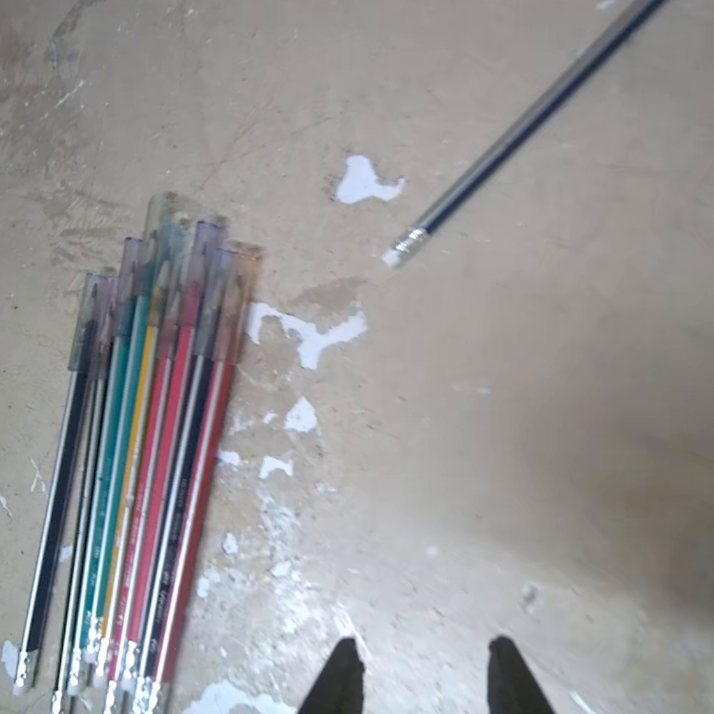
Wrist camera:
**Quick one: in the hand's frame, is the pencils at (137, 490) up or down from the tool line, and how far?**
4.3 cm down.

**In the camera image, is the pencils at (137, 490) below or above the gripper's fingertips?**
Above.

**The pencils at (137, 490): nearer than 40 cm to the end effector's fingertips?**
Yes.

